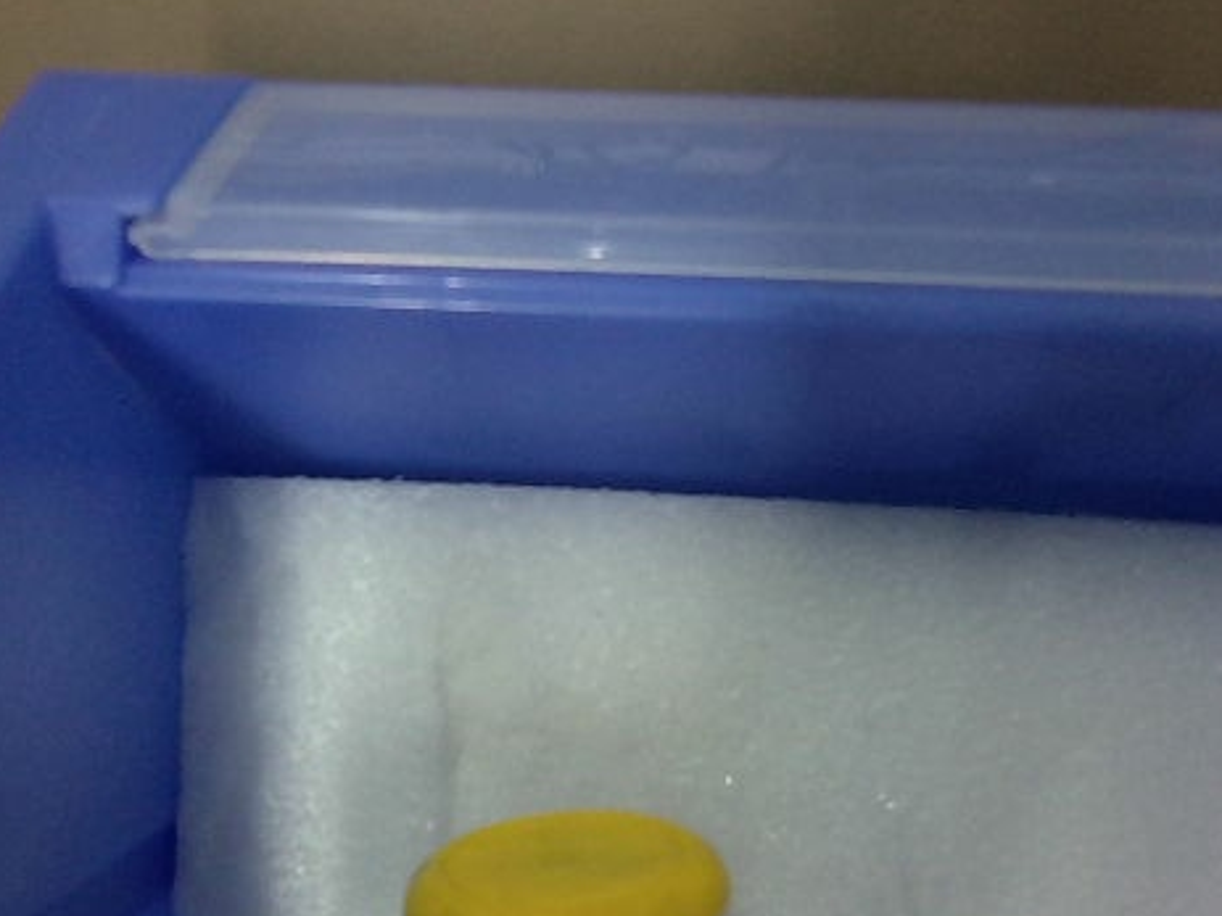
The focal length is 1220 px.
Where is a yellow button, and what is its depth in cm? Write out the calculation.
Pixel: (571, 890)
Edges: (407, 892), (727, 892)
Size in the image = 727 − 407 = 320 px
Actual size ≈ 3.7 cm
Depth = focal length × actual size ÷ size in the image = 1220 × 3.7 ÷ 320 = 14.1 cm
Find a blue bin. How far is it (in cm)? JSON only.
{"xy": [959, 307], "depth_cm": 13.7}
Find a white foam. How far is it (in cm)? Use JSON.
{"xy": [1099, 743], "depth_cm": 17.1}
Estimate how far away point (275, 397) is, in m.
0.159
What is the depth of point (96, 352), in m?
0.148
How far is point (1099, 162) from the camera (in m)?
0.147
